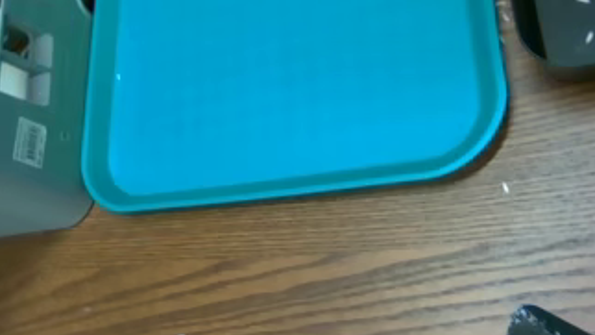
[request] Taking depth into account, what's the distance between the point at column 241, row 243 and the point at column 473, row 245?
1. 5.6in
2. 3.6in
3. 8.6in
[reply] 1
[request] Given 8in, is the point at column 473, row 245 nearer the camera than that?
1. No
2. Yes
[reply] 1
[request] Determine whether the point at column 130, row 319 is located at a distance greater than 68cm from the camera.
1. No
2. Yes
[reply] 1
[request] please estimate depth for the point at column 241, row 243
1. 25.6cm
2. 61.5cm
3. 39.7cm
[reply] 3
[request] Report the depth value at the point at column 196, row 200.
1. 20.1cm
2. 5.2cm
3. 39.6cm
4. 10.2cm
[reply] 3
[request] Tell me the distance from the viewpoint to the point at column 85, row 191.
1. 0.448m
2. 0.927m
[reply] 1
